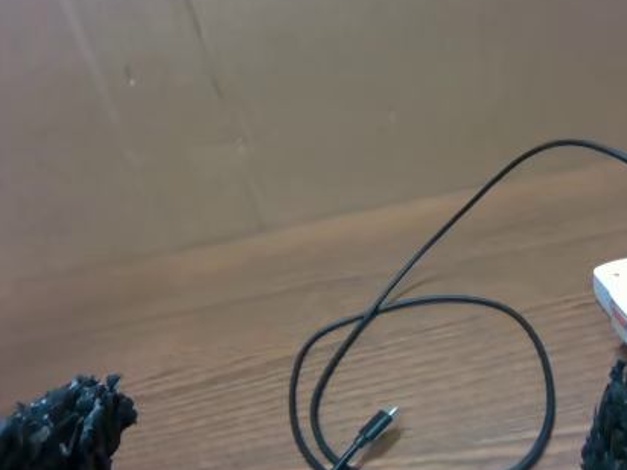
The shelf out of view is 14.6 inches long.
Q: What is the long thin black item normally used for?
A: It is a cable, normally used to connect devices so they can carry power or signals.
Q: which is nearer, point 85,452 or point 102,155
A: That would be point 85,452.
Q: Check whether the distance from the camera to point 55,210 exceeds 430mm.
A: yep
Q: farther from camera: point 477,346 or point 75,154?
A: Looks like point 75,154.
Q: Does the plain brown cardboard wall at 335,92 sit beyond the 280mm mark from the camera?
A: yep
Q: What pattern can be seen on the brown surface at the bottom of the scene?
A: It has a wood-grain pattern of thin, darker streaks.
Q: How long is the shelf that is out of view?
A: 14.6 inches
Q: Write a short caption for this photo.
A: A black cable with a metal-tipped plug lies loosely looped on a brown wooden surface between two dark, rough gripper tips.
